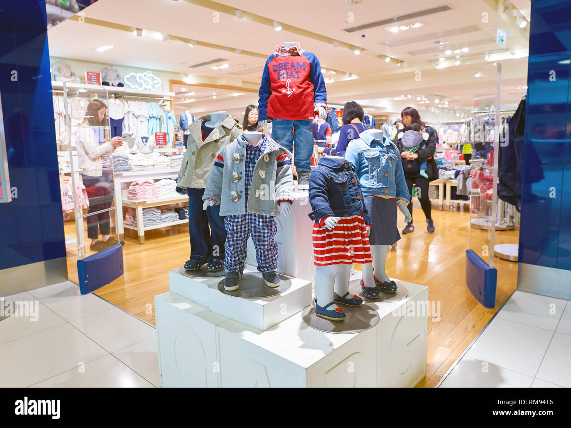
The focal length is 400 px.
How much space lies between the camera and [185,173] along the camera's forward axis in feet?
8.59

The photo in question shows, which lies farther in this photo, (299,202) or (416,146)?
(416,146)

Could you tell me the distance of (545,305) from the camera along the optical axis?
3.45 m

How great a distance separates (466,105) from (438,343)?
58.5 feet

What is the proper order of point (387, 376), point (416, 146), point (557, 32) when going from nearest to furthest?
point (387, 376)
point (557, 32)
point (416, 146)

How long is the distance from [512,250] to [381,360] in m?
3.91

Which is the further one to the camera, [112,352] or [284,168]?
[112,352]

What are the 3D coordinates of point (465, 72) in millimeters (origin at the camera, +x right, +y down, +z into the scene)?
(4566, -3587, 10197)

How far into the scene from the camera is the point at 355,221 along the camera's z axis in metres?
2.11

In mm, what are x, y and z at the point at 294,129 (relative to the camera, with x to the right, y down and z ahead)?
(65, -642, 3037)

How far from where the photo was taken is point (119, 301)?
12.0ft

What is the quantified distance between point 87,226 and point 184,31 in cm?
404

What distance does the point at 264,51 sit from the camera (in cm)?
822

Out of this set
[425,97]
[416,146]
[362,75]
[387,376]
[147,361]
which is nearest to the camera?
[387,376]

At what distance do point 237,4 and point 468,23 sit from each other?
385cm

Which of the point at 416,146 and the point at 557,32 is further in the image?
the point at 416,146

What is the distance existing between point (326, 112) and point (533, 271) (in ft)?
8.15

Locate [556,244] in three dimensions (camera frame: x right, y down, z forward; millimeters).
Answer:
(2421, 272, 3588)

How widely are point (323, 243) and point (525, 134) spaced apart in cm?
275

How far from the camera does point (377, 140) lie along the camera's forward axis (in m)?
2.37

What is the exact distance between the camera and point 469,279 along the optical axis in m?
3.82

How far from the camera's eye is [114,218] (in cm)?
440

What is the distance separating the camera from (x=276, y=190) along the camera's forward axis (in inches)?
85.6
